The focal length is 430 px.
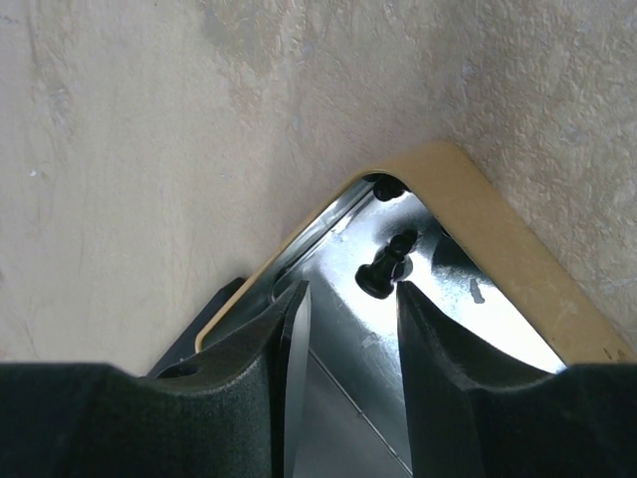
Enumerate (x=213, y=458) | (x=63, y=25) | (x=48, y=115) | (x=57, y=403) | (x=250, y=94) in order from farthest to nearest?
(x=48, y=115), (x=63, y=25), (x=250, y=94), (x=213, y=458), (x=57, y=403)

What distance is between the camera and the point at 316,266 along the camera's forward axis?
0.603 ft

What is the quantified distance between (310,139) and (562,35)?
91 millimetres

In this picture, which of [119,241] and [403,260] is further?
[119,241]

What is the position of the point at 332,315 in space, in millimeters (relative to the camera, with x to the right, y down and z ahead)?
(7, 33, 188)

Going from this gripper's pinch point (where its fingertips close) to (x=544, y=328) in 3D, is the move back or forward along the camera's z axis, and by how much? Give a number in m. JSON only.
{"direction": "back", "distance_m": 0.056}

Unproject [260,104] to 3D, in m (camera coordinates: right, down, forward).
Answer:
(-0.023, -0.054, 0.176)

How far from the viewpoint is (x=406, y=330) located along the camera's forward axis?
0.115 m

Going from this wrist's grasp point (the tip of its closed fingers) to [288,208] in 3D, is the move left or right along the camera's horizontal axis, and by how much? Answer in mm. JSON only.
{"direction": "left", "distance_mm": 24}

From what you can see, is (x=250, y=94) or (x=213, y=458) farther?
(x=250, y=94)

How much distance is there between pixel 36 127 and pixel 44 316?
0.510 ft

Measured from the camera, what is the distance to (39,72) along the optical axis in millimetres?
248

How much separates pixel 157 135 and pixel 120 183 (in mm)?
45

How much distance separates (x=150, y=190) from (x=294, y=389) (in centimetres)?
15.9

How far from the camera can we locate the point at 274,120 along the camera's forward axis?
17.5 cm

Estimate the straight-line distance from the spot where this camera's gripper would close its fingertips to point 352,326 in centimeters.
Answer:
4.0

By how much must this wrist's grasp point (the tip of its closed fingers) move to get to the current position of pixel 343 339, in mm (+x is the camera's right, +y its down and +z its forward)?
(-1, 26, 40)

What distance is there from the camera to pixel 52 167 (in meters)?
0.273

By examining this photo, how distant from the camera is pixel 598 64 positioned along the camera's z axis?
111 mm

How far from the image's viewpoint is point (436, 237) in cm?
15.0

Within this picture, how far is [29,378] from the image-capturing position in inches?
1.40

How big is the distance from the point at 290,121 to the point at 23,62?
0.180 meters

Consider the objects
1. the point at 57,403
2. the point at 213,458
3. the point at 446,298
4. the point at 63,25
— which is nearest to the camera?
the point at 57,403

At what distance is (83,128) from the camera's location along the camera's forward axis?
244mm

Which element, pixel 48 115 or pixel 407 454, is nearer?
pixel 407 454

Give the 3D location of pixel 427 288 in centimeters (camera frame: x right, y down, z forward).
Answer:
(4.1, 1.8, 15.9)

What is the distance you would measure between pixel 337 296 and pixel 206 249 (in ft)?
0.254
